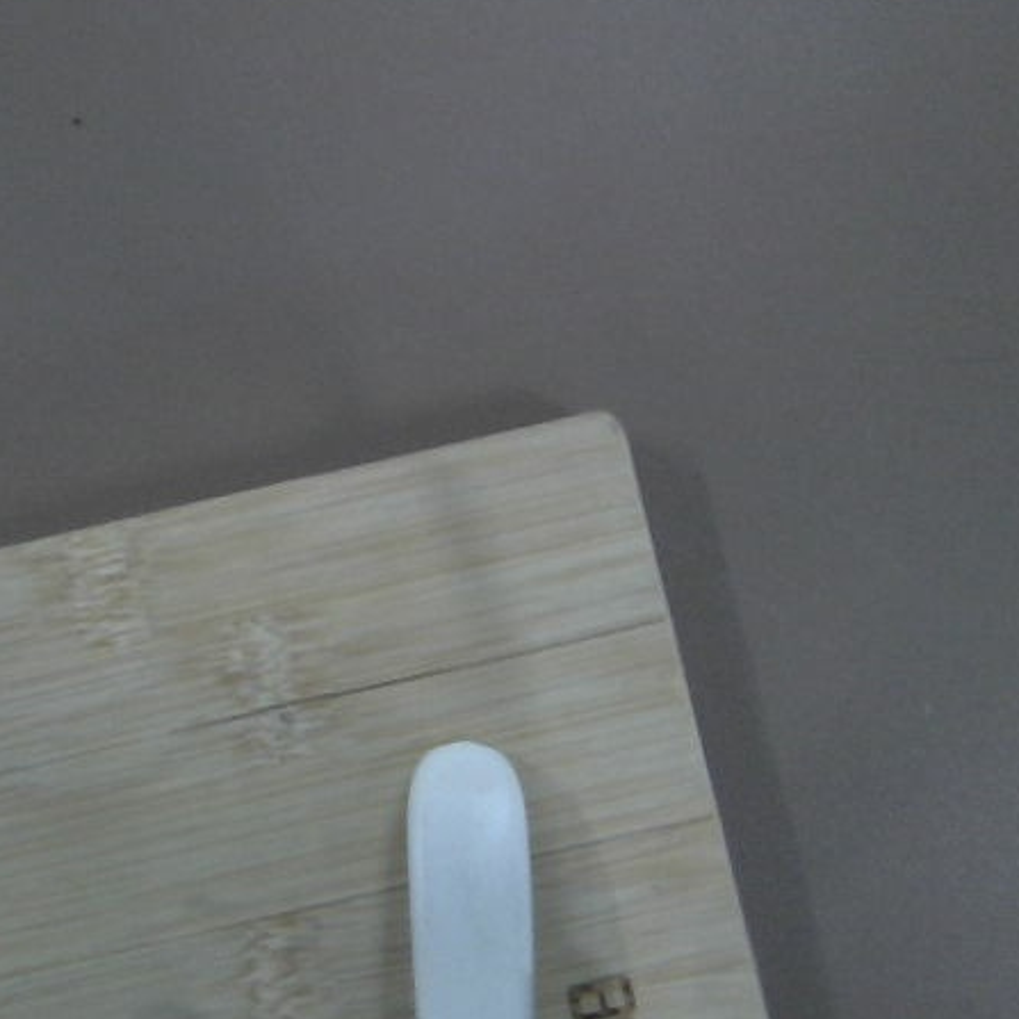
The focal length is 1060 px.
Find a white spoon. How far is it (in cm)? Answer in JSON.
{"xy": [466, 803], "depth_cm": 15.2}
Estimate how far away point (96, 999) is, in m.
0.162
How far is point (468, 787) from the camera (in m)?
0.153
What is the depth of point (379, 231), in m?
0.182
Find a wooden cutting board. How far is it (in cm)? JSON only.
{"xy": [55, 796], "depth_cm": 16.3}
